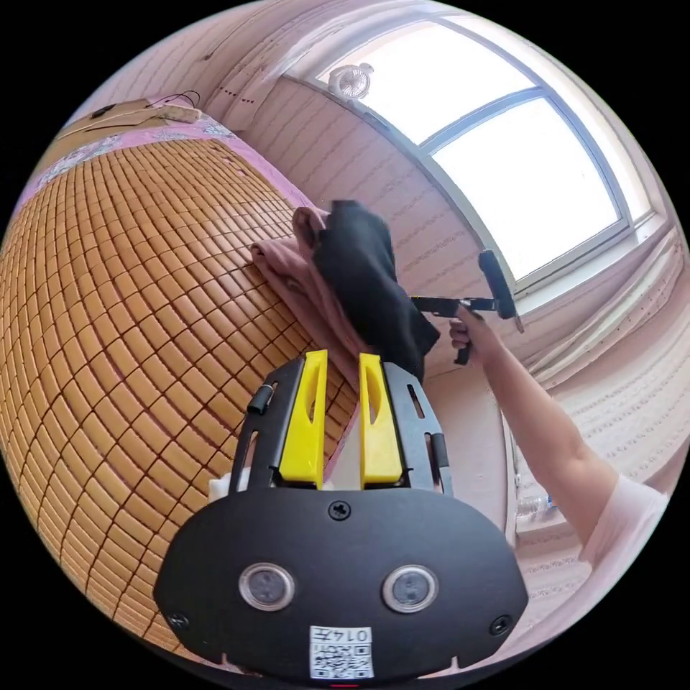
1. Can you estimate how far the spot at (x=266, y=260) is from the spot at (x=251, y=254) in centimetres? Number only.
3
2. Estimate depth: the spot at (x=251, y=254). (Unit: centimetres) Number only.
31
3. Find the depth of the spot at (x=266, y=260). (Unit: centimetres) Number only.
30
